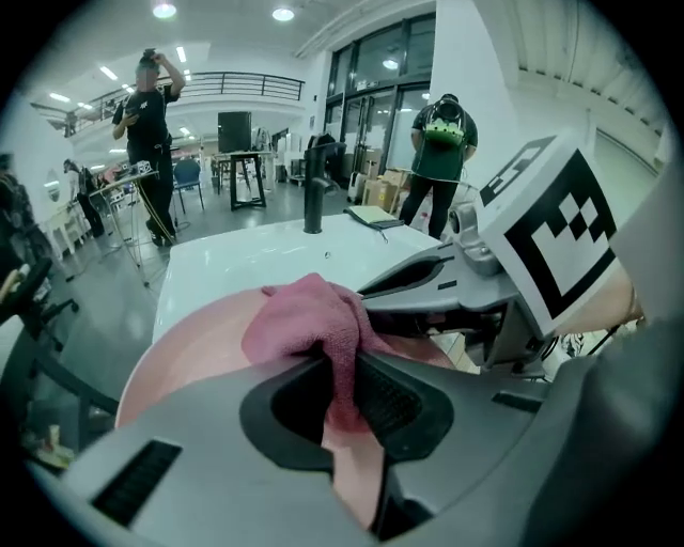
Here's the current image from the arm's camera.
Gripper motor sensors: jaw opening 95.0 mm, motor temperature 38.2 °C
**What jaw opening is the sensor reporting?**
The sensor reports a jaw opening of 95.0 mm.

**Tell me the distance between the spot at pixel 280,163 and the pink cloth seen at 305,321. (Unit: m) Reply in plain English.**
The vector from the spot at pixel 280,163 to the pink cloth seen at 305,321 has a length of 5.4 m.

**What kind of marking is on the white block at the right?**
It has a black-and-white pattern of squares, like a printed square marker code.

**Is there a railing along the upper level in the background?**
Yes, a dark railing runs along the upper level.

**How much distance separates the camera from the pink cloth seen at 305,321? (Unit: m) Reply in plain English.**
The camera sees the pink cloth seen at 305,321 at a depth of 0.1 m.

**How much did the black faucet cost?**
The photo doesn't show what the faucet cost, so I can't tell.

